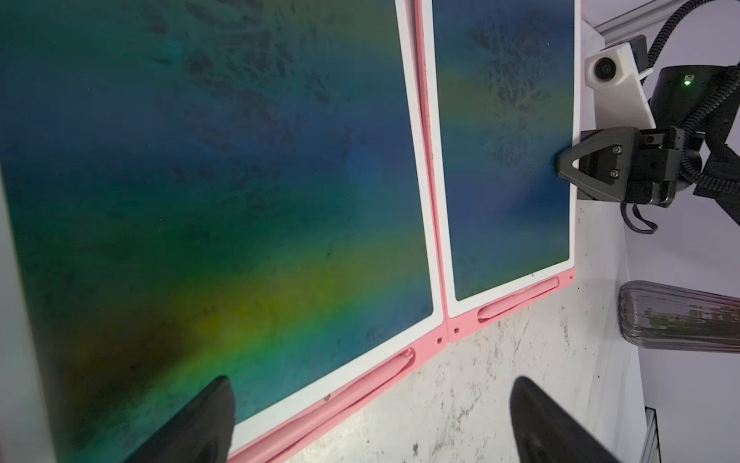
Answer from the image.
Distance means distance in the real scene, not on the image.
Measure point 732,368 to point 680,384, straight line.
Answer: 3.5 inches
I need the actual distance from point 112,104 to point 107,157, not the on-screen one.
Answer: 0.6 inches
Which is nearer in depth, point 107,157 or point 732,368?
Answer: point 107,157
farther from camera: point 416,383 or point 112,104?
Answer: point 416,383
